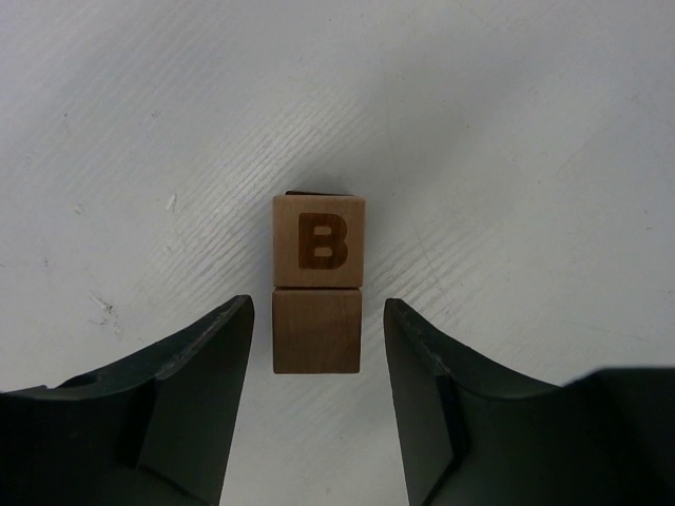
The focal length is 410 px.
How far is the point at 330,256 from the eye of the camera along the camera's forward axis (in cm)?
13.4

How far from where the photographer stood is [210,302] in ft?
0.640

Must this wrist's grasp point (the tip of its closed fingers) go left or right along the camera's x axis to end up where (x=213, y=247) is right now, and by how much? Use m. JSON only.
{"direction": "left", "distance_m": 0.050}

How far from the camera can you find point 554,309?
203mm

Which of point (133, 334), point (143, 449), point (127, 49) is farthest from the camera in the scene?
point (133, 334)

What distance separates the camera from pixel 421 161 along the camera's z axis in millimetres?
189

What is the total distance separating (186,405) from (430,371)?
0.052m

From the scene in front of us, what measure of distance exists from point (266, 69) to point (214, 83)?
2.4 centimetres

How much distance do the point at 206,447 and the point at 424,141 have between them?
151 millimetres

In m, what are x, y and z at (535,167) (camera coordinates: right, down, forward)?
(0.094, -0.043, 0.191)

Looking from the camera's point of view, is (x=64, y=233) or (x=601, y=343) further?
(x=601, y=343)

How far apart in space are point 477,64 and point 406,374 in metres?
0.146

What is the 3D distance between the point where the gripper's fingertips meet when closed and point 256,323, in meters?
0.059

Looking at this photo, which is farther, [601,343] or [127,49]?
[601,343]

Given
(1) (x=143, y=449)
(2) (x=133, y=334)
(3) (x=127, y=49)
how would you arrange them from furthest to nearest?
(2) (x=133, y=334) > (3) (x=127, y=49) > (1) (x=143, y=449)

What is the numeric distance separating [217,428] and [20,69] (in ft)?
0.577

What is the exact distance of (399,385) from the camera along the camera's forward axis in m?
0.121

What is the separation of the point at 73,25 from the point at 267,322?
0.503 ft

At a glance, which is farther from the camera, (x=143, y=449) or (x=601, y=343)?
(x=601, y=343)

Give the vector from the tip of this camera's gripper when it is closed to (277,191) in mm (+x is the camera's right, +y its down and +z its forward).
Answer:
(-20, -48, 39)

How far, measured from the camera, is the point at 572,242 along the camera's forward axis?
19.8 centimetres

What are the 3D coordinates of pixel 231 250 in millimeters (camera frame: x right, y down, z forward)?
(-47, -4, 191)

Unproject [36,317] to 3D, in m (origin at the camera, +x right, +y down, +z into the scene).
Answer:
(-0.140, 0.028, 0.192)

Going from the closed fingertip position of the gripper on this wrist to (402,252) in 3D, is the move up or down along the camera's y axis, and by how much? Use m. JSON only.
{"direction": "up", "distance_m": 0.020}

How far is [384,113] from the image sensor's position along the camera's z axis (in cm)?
18.4

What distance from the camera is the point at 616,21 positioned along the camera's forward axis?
18.2cm

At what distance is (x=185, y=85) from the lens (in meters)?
0.179
